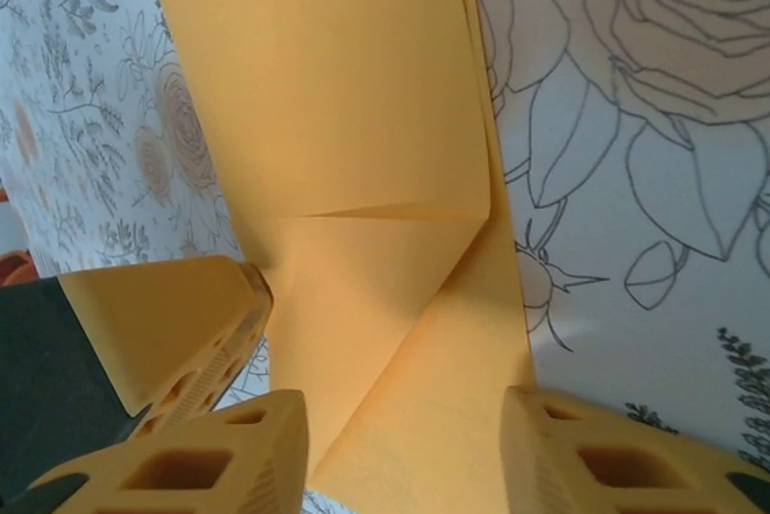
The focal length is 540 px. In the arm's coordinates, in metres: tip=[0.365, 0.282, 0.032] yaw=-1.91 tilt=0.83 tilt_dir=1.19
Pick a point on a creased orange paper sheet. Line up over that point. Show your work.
Creased orange paper sheet: at (320, 12)
Going straight down, the gripper lands at: (465, 374)
Gap right in the image ≈ -0.037 m
Gap up in the image ≈ 0.064 m
Image right, in the arm's axes = (cos(yaw), sin(yaw)) = (cos(-1.91), sin(-1.91)) = (-0.333, -0.943)
Image up, in the arm's axes = (-sin(yaw), cos(yaw)) = (0.943, -0.333)
Move = gap right × image right + gap up × image up = -0.037 × (-0.333, -0.943) + 0.064 × (0.943, -0.333) = (0.073, 0.014) m
Target = tip + move = (0.365, 0.282) + (0.073, 0.014) = (0.438, 0.296) m
Length of the move = √(0.073² + 0.014²) = 0.074 m
Lined up to begin with (within 0.02 m)? 0.074 ≥ 0.02, so no
